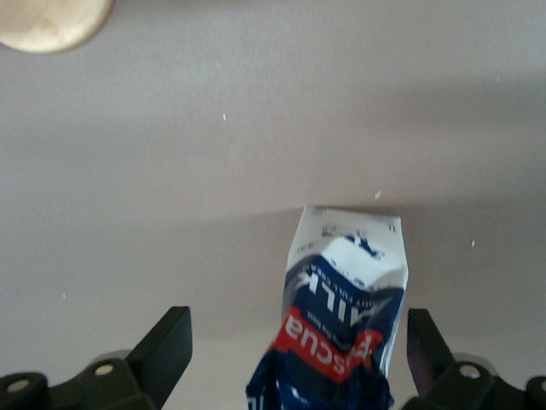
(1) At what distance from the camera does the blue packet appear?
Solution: Around 13.9 centimetres
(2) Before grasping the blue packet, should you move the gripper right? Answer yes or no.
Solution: Yes
